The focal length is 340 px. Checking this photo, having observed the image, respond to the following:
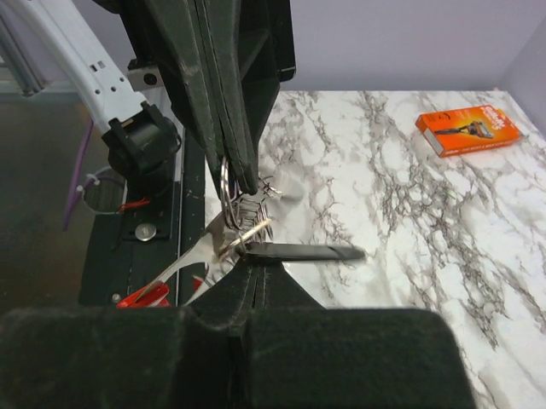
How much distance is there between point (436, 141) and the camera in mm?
639

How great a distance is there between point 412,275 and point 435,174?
0.223 metres

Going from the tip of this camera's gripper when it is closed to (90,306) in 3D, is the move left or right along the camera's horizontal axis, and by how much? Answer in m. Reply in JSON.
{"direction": "left", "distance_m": 0.233}

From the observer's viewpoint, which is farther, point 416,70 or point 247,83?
point 416,70

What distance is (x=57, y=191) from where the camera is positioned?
525 mm

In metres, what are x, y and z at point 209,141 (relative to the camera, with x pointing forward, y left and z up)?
(0.099, 0.019, 0.019)

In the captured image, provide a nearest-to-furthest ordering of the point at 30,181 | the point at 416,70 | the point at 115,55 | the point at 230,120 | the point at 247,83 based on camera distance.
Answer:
the point at 230,120, the point at 247,83, the point at 30,181, the point at 115,55, the point at 416,70

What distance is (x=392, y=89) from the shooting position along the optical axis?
31.40 inches

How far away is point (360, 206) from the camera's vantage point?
55.7 cm

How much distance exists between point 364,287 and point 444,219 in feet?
0.648

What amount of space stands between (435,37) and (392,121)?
0.678 feet

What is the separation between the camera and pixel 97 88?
0.396 meters

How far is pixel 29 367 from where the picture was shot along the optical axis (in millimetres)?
31

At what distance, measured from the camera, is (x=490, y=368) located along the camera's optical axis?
425 mm

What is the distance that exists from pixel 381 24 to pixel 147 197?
0.558 metres

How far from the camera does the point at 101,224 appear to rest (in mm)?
497

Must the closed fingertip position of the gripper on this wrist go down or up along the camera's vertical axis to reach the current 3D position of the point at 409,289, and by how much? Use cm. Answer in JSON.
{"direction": "down", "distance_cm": 10.0}

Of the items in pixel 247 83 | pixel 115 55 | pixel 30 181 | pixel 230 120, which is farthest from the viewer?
pixel 115 55

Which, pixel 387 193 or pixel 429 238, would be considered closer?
pixel 429 238

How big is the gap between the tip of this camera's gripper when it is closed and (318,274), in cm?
34.9

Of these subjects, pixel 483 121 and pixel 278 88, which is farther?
pixel 483 121

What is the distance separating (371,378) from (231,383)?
0.125 ft

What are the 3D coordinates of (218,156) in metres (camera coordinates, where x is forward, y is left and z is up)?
(0.099, 0.017, 0.015)

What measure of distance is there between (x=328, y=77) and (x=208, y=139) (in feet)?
2.352

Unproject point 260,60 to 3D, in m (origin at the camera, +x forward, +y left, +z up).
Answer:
(0.146, 0.006, 0.064)

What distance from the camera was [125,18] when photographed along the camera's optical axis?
141 mm

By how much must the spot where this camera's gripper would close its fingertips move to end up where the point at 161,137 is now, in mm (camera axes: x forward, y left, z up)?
(293, 144, 111)
